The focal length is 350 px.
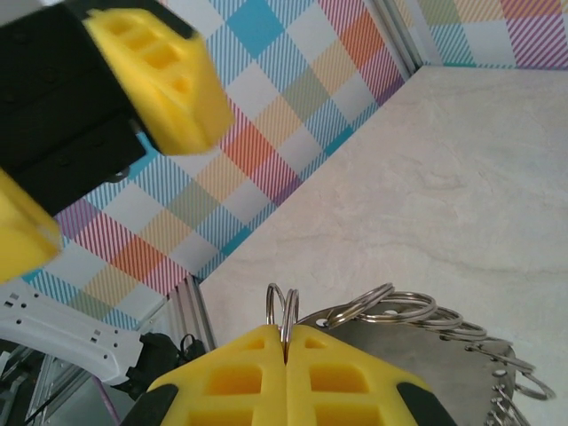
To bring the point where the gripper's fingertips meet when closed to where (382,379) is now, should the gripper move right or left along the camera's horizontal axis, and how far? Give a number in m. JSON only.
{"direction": "right", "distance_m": 0.017}

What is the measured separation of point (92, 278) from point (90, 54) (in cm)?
72.7

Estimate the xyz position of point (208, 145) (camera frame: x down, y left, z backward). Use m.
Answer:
(-0.022, 0.022, -0.109)

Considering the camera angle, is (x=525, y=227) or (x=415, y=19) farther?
(x=415, y=19)

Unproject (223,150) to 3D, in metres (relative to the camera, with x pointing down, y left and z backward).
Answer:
(-0.137, 0.121, -0.748)

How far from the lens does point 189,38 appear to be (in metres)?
0.117

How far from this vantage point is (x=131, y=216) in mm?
731

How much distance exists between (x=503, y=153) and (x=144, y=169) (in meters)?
0.630

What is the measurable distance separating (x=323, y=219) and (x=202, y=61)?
557 mm

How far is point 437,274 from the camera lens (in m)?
0.444

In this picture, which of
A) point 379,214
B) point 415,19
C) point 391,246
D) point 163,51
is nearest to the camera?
point 163,51

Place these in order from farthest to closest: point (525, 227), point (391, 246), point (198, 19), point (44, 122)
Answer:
point (198, 19), point (391, 246), point (525, 227), point (44, 122)

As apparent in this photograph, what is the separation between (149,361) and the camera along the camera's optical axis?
1.595 ft

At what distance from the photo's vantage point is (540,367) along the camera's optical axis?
0.322 metres

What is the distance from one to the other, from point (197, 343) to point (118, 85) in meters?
0.553

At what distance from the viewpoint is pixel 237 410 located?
58 millimetres

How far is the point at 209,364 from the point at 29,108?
0.127 metres

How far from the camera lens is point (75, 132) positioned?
14.8cm

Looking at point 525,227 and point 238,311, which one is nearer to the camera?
point 525,227

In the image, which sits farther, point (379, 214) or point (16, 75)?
point (379, 214)

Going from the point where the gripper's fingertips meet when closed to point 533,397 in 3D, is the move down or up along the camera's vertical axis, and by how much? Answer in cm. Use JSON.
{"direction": "down", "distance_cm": 13.0}

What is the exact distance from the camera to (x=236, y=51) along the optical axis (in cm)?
68.2

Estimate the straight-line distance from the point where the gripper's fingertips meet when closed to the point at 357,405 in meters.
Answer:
0.038

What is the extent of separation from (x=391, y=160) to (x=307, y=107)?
0.246 meters

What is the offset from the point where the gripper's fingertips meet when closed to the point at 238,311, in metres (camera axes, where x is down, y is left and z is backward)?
(0.144, 0.078, -0.546)

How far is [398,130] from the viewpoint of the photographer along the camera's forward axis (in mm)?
682

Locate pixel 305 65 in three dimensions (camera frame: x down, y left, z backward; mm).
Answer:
(-318, -55, -743)
